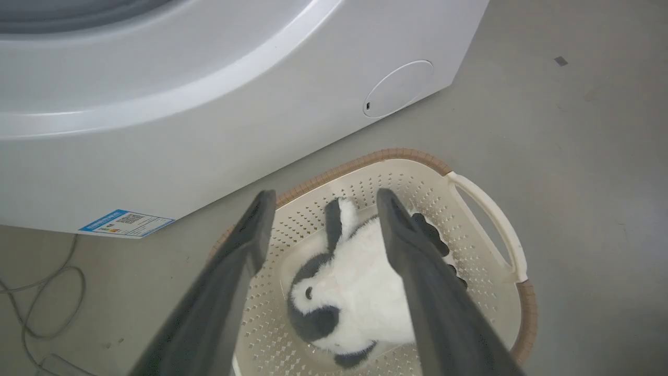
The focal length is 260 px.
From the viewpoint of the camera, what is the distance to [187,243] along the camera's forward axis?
46.1 cm

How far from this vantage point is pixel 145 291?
1.478 ft

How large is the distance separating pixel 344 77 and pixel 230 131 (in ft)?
0.49

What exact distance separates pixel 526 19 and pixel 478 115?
0.824 feet

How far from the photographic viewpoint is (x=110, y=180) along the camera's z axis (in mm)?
295

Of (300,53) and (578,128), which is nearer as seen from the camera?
(300,53)

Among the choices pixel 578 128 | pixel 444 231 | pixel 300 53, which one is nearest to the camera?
pixel 300 53

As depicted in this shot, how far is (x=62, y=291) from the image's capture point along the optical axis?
481mm

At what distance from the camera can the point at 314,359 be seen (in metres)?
0.35

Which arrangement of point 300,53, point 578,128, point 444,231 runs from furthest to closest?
point 578,128 > point 444,231 > point 300,53

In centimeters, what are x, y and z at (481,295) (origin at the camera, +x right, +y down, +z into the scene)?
(16.7, 12.5, 27.6)

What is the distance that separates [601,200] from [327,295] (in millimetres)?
437

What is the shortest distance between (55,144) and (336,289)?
31.0cm

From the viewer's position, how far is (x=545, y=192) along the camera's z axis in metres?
0.39

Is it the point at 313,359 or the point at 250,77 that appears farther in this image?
the point at 313,359

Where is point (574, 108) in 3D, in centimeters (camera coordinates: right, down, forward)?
(42.2, -12.8, 41.7)

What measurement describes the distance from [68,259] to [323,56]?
0.64 metres

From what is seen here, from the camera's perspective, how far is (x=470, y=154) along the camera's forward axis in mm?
424

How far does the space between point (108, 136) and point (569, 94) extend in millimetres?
667

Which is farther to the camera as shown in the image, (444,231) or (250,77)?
(444,231)

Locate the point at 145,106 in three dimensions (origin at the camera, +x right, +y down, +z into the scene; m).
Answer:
(-0.173, -0.071, 0.237)

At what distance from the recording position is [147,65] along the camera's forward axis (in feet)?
0.71

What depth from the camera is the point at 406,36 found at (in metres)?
0.28
